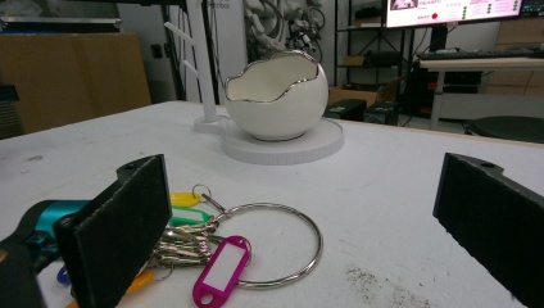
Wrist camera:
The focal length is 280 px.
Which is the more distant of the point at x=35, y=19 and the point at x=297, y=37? The point at x=297, y=37.
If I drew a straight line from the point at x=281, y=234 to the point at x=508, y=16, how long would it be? 168cm.
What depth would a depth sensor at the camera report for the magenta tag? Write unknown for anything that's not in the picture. 17cm.
